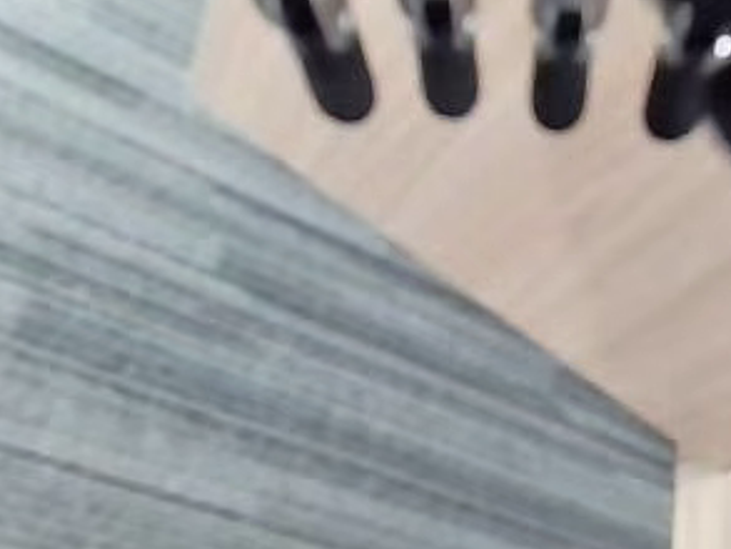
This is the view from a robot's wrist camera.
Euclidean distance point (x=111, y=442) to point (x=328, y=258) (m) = 0.166
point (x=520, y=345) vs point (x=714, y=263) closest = point (x=714, y=263)
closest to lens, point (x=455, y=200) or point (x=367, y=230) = point (x=455, y=200)
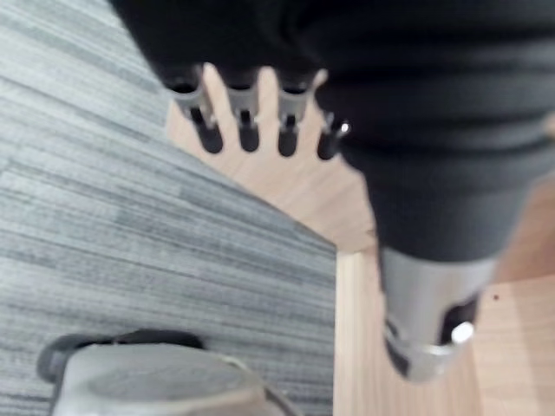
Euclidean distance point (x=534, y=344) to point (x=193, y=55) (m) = 0.742
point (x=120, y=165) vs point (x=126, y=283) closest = point (x=126, y=283)
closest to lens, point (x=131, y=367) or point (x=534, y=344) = point (x=131, y=367)
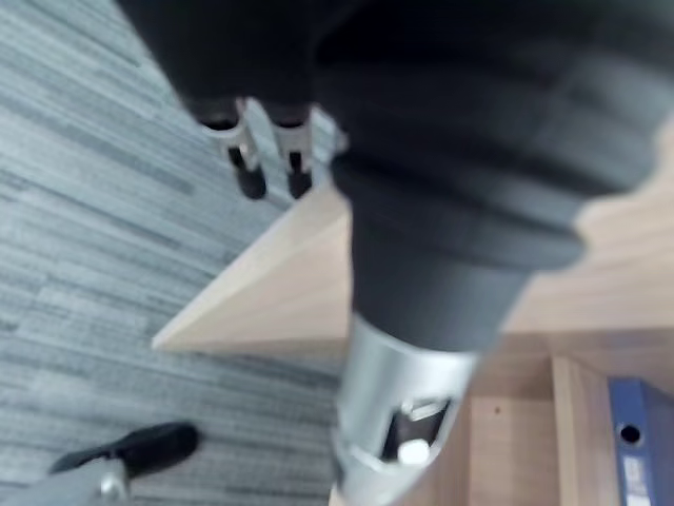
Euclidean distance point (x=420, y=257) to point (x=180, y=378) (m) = 0.617
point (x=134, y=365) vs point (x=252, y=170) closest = point (x=252, y=170)
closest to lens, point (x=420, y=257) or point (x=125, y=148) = point (x=420, y=257)
